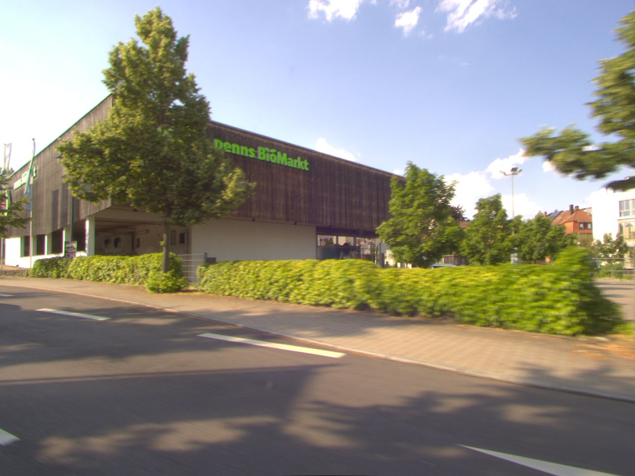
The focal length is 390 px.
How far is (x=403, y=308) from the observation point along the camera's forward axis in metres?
7.98

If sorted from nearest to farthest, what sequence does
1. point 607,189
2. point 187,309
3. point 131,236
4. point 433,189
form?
point 607,189 < point 187,309 < point 433,189 < point 131,236

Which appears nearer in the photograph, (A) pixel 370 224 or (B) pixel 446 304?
(B) pixel 446 304

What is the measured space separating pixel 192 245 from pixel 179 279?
532 inches

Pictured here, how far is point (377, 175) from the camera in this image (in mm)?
35933

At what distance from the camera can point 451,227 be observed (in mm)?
18970

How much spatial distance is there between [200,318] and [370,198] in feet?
90.9

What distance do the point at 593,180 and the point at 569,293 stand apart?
1761 mm

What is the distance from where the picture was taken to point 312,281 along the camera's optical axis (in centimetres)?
966

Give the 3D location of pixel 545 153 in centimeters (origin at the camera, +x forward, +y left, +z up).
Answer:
(545, -322, 115)

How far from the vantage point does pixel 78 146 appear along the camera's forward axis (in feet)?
36.2

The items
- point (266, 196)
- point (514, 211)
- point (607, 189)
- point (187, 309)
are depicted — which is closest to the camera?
point (607, 189)

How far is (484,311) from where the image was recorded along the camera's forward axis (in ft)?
22.7

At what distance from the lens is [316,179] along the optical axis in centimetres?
3002

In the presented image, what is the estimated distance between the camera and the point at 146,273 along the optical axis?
15.8 meters

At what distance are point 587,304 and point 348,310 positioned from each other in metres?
4.60

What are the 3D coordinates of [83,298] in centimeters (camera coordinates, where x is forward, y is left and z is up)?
(1220, 725, -180)

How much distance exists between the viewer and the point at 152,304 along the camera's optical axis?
1075 cm

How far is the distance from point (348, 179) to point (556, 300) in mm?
27187

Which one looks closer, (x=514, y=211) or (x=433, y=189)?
(x=433, y=189)

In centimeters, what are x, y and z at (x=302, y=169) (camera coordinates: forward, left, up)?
(2879, 109, 484)

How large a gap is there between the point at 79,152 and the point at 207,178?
359 cm

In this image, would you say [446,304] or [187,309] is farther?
[187,309]
